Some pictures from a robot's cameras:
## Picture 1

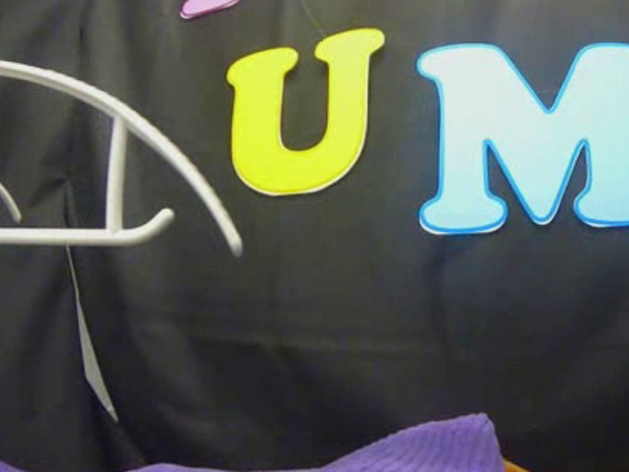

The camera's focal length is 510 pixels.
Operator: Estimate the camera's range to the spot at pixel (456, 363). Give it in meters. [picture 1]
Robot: about 0.640m
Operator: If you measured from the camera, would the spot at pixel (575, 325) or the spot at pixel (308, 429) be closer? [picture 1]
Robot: the spot at pixel (575, 325)
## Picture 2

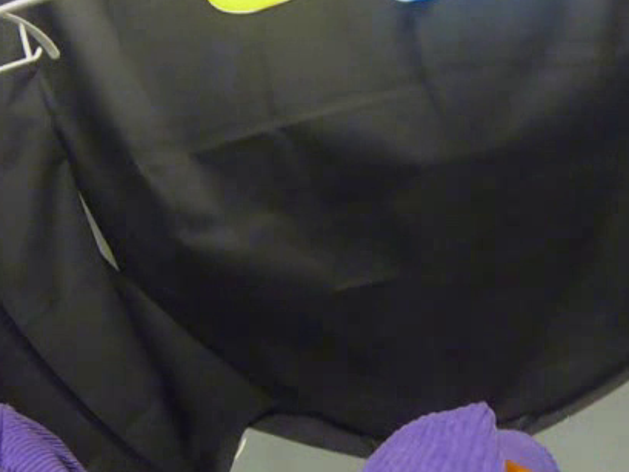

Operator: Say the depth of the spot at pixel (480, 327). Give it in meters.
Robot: about 0.945m
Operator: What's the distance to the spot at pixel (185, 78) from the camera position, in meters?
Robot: about 0.932m
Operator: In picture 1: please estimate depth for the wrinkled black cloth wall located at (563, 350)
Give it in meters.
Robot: about 0.580m
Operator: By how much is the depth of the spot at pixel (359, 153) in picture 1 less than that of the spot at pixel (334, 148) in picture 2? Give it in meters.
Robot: 0.132m
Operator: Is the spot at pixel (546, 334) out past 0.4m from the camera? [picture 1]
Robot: yes
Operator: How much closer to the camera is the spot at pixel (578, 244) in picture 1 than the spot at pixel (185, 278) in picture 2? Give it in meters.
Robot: 0.478m
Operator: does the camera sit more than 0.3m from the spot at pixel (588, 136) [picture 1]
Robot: yes
